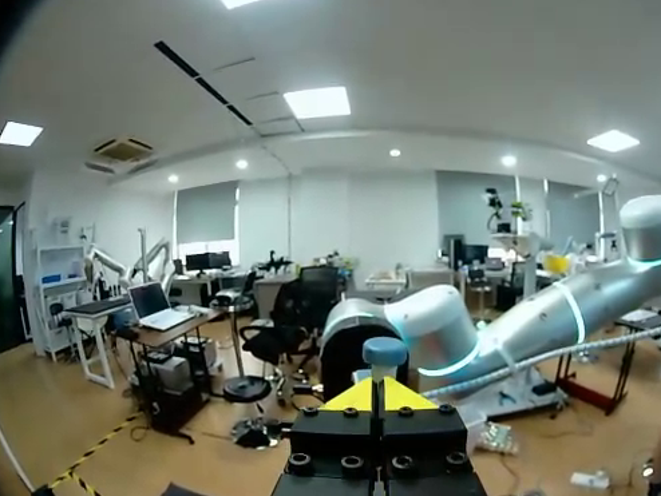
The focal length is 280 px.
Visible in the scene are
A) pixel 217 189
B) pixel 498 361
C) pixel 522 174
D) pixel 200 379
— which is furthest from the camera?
pixel 217 189

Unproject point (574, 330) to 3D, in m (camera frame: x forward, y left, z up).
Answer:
(0.260, -0.319, -0.104)

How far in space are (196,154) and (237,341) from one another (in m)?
2.743

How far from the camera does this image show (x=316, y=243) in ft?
16.144

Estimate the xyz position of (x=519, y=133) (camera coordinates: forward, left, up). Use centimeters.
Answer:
(277.9, -228.0, 153.7)

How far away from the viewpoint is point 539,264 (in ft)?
13.724

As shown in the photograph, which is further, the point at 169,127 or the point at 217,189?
the point at 217,189

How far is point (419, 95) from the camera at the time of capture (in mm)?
2385

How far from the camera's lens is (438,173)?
15.773 feet

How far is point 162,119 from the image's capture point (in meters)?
2.456

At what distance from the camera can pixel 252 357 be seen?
2.822 meters

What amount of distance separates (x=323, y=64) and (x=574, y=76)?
2072mm

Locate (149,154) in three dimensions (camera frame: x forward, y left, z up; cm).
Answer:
(333.8, 265.7, 139.2)

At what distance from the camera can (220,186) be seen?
5.328 m

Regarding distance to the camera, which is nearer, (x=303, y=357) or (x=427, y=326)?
(x=427, y=326)

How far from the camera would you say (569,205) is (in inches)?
170.25

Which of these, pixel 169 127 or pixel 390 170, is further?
pixel 390 170

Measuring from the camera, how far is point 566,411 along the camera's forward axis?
122.5 cm

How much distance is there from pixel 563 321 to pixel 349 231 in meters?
4.665

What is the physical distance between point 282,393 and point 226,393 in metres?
0.689

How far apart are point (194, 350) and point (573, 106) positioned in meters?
4.211

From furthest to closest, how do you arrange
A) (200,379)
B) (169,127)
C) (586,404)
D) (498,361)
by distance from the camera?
(169,127), (200,379), (586,404), (498,361)

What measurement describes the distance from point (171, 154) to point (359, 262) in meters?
3.575
